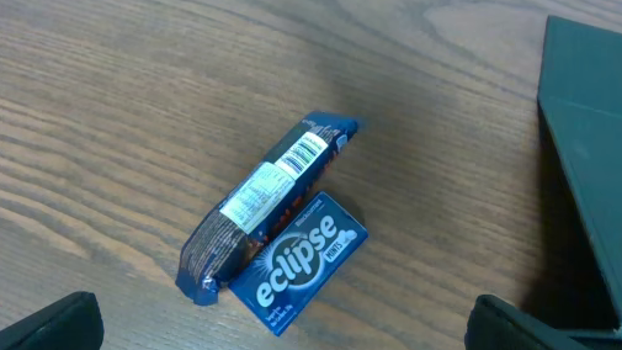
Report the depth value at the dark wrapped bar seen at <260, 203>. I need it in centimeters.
22.4 cm
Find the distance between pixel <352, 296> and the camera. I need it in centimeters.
23.8 cm
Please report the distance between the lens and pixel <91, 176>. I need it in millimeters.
248 mm
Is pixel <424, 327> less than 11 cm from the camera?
no
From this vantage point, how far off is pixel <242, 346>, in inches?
8.8 in
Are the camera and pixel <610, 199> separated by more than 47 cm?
no
